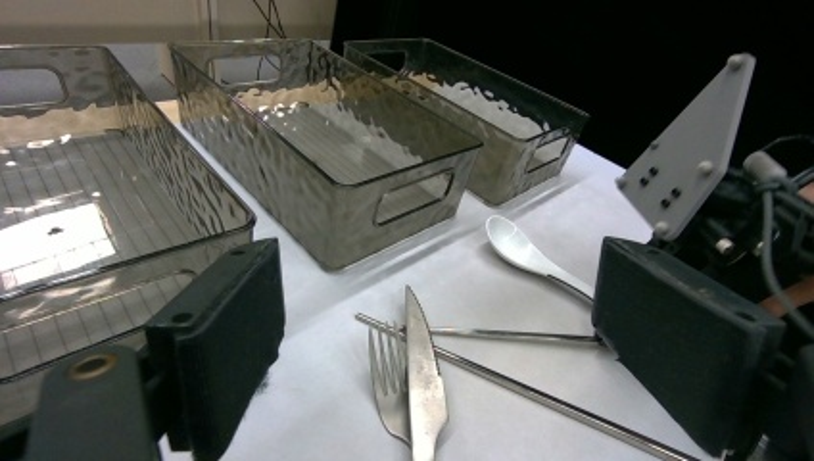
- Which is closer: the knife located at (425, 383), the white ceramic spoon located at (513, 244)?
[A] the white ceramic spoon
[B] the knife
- B
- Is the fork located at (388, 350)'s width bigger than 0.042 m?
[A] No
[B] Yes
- A
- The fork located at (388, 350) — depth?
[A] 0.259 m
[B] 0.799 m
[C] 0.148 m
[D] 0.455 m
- A
